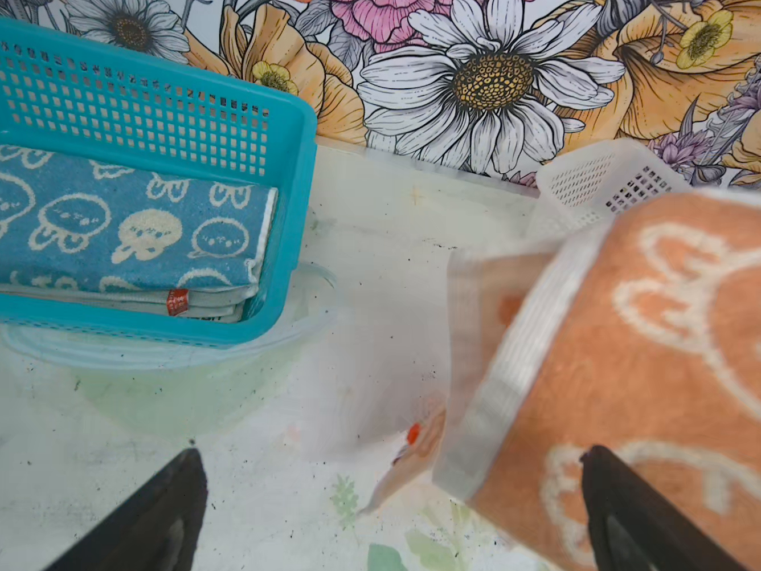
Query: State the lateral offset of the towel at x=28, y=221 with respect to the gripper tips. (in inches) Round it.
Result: left: 12 in
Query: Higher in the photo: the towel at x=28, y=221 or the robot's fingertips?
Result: the towel at x=28, y=221
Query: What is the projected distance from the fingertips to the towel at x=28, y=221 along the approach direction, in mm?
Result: 238 mm
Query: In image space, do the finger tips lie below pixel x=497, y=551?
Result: no
